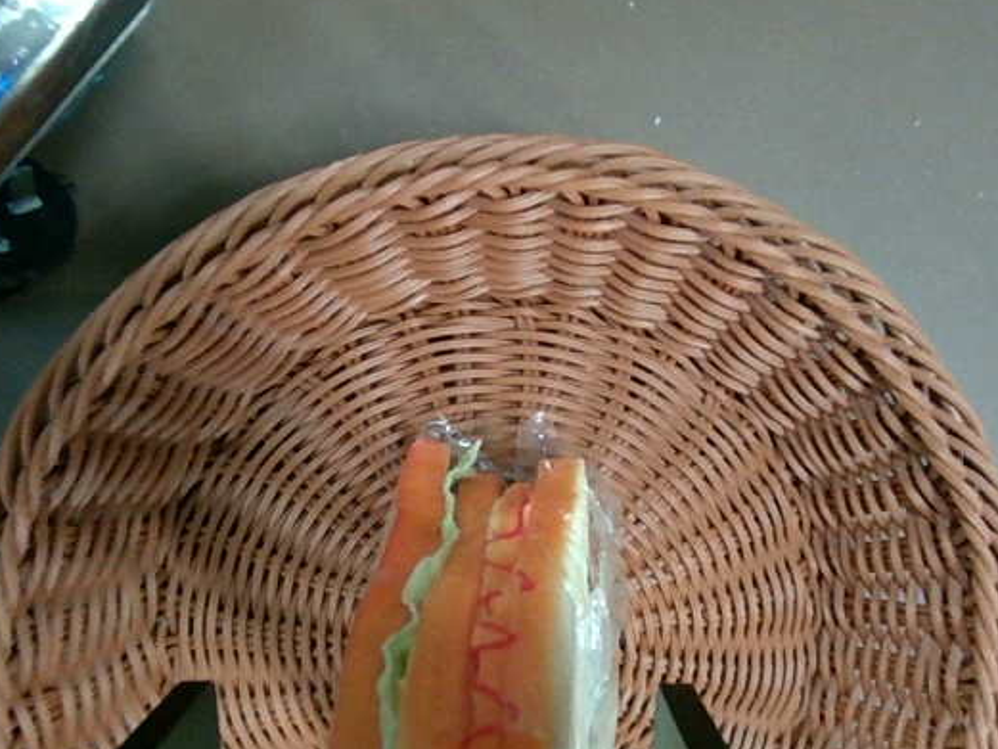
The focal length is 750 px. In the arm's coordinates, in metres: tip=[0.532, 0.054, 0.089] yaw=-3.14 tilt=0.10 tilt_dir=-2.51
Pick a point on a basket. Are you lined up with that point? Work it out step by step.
Basket: at (182, 506)
Where the gripper would land: (442, 698)
Gap right in the image: about -0.080 m
Gap up in the image: about 0.031 m
Image right, in the arm's axes = (cos(yaw), sin(yaw)) = (cos(-3.14), sin(-3.14)) = (-1.000, -0.002)
Image up, in the arm's axes = (-sin(yaw), cos(yaw)) = (0.002, -1.000)
Move = gap right * image right + gap up * image up = -0.080 * (-1.000, -0.002) + 0.031 * (0.002, -1.000) = (0.080, -0.031) m
New position = tip + move = (0.532, 0.054) + (0.080, -0.031) = (0.612, 0.023) m
Distance to move = sqrt(0.080^2 + (-0.031)^2) = 0.086 m
Lined up (within 0.02 m)? 0.086 >= 0.02, so no
